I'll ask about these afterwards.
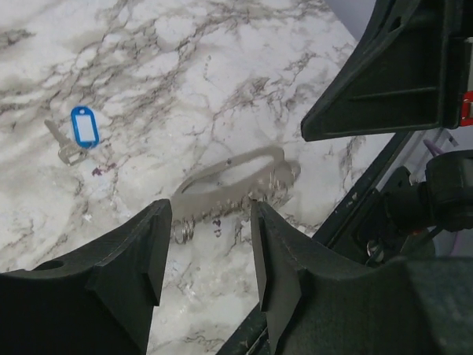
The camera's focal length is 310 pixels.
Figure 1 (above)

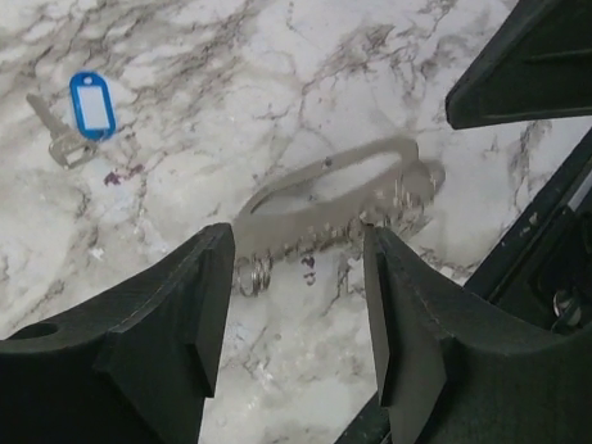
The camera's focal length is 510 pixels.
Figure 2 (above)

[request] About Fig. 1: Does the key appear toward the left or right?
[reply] left
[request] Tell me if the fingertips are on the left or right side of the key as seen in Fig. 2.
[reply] right
